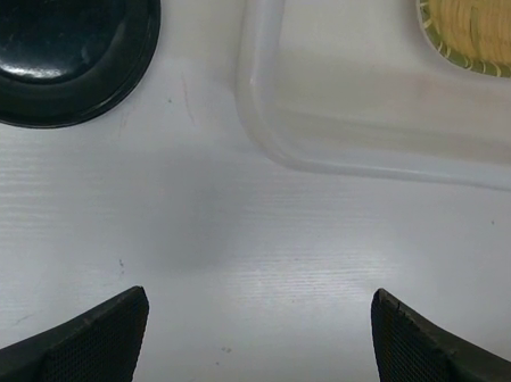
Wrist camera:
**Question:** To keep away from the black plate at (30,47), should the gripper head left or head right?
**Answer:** Right

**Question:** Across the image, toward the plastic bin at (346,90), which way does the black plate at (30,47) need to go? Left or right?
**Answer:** Right

